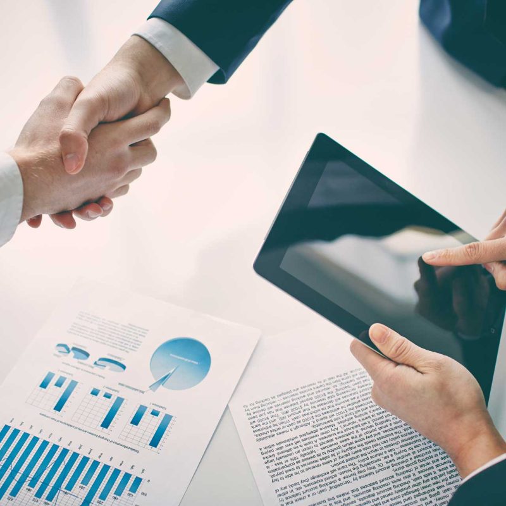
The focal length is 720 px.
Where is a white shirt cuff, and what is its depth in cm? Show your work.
Position in the image: (179, 55)
Edge pixels: (148, 19), (203, 82)
Apparent size = sqrt((203 - 148)**2 + (82 - 19)**2) = 84 px
Actual size ~ 9.3 cm
Distance from the camera = focal length * actual size / apparent size = 720 * 9.3 / 84 = 79.7 cm
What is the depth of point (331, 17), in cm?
103.6
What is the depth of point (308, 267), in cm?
68.7
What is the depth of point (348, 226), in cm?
71.2
